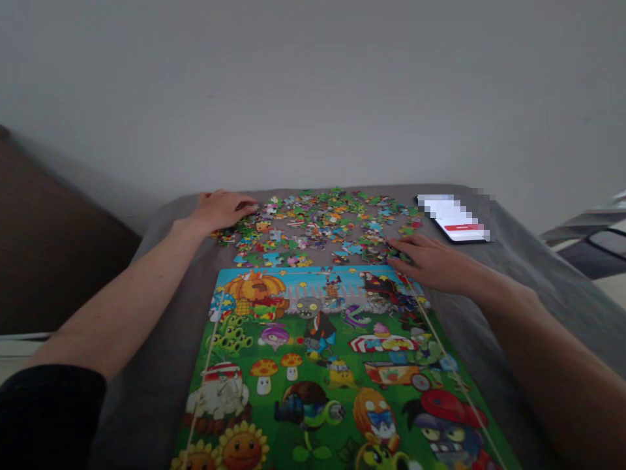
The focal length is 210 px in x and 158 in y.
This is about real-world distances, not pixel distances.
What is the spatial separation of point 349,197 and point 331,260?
0.677 feet

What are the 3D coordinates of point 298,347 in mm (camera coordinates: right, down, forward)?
(-19, 178, 246)

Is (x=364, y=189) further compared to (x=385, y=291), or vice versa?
(x=364, y=189)

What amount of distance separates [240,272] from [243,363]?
0.148m

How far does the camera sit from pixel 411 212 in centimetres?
44.1

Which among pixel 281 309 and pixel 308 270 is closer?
pixel 281 309

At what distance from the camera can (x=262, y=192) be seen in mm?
457

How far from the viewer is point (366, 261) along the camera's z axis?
0.349 metres

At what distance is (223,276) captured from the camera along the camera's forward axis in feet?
1.000

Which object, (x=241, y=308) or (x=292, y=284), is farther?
(x=292, y=284)

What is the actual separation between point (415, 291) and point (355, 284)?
3.27 inches

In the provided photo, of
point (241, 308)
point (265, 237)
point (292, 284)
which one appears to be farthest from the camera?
point (265, 237)

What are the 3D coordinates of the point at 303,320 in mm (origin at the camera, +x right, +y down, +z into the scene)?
(-14, 148, 270)

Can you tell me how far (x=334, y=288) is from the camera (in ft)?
1.011

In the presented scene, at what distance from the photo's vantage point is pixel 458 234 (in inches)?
15.46

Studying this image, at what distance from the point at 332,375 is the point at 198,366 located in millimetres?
148

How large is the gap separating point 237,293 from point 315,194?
1.000ft

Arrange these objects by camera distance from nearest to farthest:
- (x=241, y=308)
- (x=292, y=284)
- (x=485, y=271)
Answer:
(x=485, y=271) → (x=241, y=308) → (x=292, y=284)

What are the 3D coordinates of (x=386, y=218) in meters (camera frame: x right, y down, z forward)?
(0.139, -0.042, 0.424)

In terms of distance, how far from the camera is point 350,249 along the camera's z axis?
1.194ft

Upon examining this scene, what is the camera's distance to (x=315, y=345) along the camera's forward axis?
0.250 meters

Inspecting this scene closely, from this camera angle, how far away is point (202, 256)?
32.8cm

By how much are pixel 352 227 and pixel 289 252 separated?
13.7 centimetres
